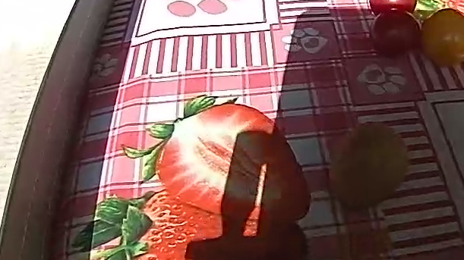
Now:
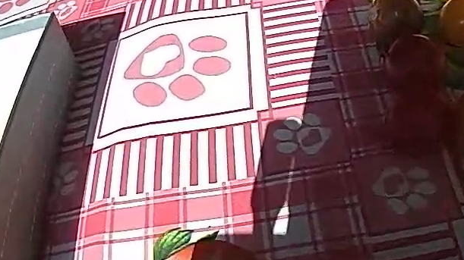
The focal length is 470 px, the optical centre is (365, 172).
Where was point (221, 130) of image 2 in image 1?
[240, 34]
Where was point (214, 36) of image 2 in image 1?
out of view
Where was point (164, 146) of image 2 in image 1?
[194, 42]
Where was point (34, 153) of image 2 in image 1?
[86, 37]
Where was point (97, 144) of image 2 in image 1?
[135, 40]
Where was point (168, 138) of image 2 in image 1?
[197, 37]
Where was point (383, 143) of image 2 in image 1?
[367, 50]
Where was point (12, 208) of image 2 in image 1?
[69, 68]
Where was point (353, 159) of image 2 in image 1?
[343, 58]
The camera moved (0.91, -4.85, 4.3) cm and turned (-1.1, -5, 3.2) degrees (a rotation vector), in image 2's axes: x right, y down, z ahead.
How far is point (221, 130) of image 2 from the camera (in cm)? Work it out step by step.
In image 1: (240, 34)
Lens distortion: too large to triangulate
Depth by eye ~ 16.1 cm
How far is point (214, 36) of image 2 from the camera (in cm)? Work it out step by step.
In image 1: out of view, so can't triangulate
Depth by eye ~ 18.9 cm
